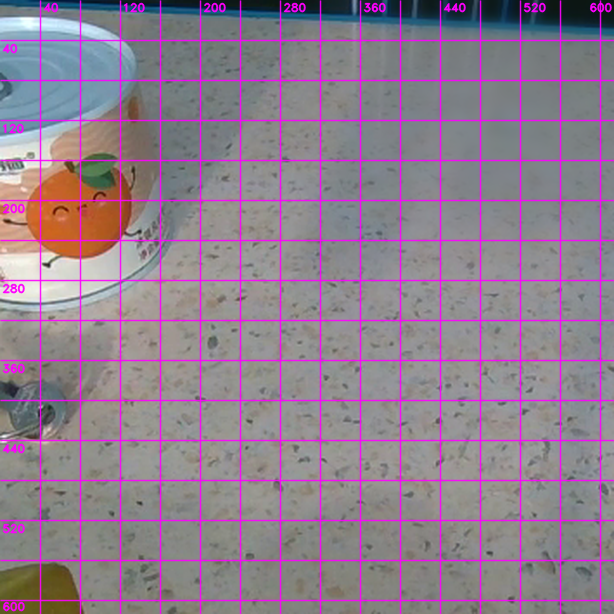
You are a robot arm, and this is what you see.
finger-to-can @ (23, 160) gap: 6.4in.
